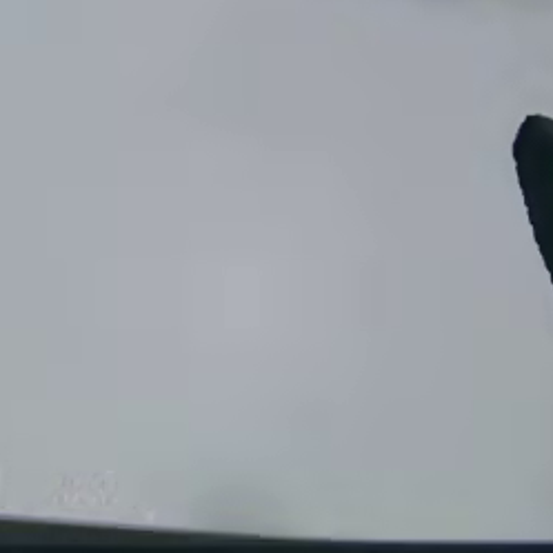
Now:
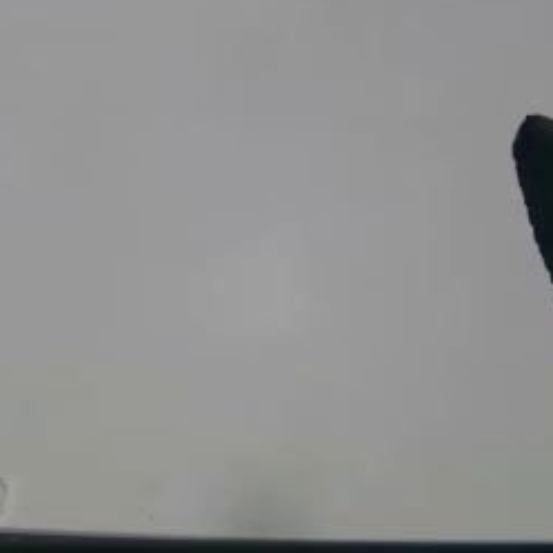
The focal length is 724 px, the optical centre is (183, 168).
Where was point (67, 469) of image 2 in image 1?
[52, 458]
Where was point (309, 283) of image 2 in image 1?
[297, 284]
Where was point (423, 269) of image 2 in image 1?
[408, 275]
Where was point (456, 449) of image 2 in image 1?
[435, 451]
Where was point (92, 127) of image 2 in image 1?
[86, 122]
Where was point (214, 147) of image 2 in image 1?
[206, 147]
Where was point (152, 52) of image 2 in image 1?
[147, 51]
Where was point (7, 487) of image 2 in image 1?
out of view
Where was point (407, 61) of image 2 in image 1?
[398, 71]
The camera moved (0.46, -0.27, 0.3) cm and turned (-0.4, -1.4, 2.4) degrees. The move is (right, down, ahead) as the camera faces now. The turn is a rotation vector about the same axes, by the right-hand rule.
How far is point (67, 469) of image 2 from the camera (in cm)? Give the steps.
Same point in image 1: (52, 458)
Lens distortion: small
With the camera's turn undone = (52, 458) rotated by (0.4, 1.4, -2.4) degrees = (83, 456)
Disparity in x = 83 - 67 = 16 px
Pixels from centre = 83 - 183 = -100 px
Depth = (focal length × move right - pixels from centre × move ahead) / disparity = (724 × 0.46 - (-100) × 0.3) / 16 = (333.04 - (-30)) / 16 = 363.04 / 16 = 22.7 cm
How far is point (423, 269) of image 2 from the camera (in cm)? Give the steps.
Same point in image 1: (408, 275)
Lens distortion: small
With the camera's turn undone = (408, 275) rotated by (0.4, 1.4, -2.4) degrees = (432, 261)
Disparity in x = 432 - 423 = 9 px, too small to triangulate
Depth by eye ≈ 28.4 cm
